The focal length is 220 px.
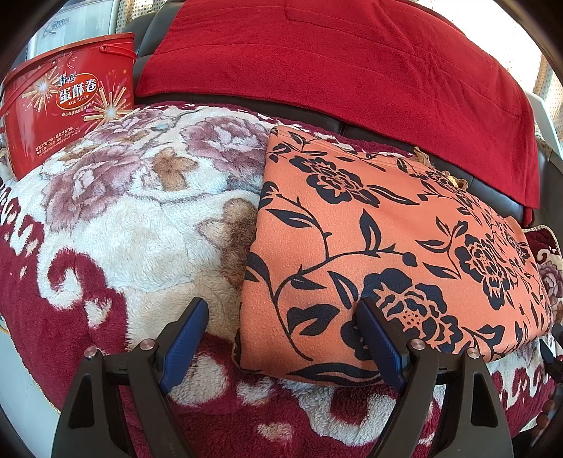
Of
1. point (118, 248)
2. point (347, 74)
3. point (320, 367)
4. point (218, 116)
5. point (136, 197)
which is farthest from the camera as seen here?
point (347, 74)

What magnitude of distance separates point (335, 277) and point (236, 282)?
0.192 ft

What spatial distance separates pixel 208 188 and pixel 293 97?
30.5cm

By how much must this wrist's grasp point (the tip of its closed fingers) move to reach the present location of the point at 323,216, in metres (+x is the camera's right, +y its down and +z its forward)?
(0.027, -0.050, 0.003)

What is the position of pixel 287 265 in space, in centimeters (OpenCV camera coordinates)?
(0.4, 1.3, 11.1)

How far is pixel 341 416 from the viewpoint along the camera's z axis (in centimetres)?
8.7

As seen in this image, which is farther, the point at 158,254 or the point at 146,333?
the point at 158,254

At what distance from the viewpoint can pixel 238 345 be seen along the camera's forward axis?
0.298 feet

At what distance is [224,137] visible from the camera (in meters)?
0.217

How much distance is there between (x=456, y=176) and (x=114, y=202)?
556 millimetres

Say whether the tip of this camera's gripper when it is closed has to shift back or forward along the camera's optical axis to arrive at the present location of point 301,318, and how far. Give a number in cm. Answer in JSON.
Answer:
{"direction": "back", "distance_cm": 3.4}

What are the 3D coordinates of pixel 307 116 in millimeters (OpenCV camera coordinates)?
(50, -232, 356)

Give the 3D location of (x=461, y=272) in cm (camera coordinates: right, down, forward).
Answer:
(13.0, 2.3, 11.4)

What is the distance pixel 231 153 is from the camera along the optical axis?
20.3cm

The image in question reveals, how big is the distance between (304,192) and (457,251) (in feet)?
0.426

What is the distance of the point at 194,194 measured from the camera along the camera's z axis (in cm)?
15.3

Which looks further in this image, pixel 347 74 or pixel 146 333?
pixel 347 74

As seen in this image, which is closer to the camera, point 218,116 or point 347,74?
point 218,116

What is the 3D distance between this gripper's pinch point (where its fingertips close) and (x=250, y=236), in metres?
0.046

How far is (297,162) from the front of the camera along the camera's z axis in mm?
174

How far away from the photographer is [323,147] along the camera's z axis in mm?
215

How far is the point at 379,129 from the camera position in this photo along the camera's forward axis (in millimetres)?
343

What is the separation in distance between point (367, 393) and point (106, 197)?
222 millimetres

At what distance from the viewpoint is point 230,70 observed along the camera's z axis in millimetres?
336

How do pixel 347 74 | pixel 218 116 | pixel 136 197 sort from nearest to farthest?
pixel 136 197, pixel 218 116, pixel 347 74

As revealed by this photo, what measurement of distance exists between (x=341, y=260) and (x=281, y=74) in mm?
403

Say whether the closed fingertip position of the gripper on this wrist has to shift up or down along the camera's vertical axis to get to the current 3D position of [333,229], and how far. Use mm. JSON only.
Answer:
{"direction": "up", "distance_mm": 42}
